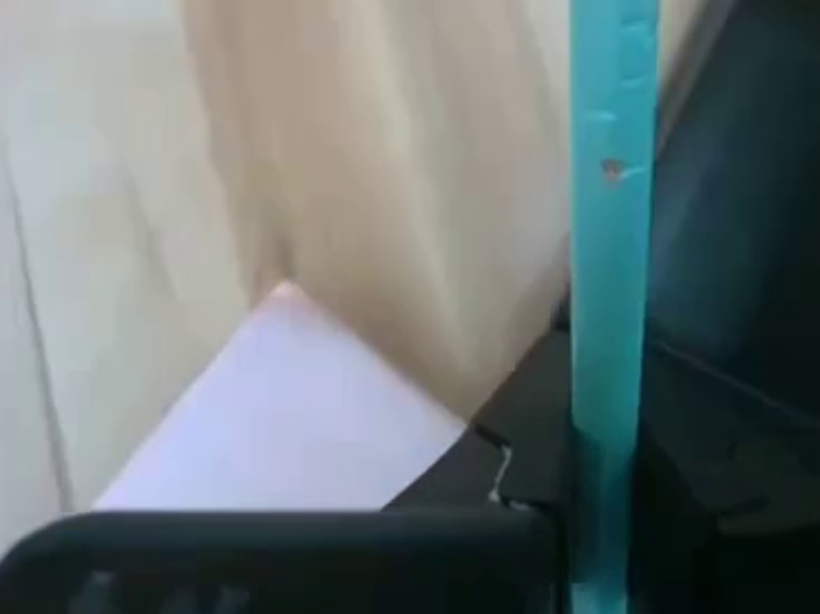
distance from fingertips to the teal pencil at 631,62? Around 2.4 inches.
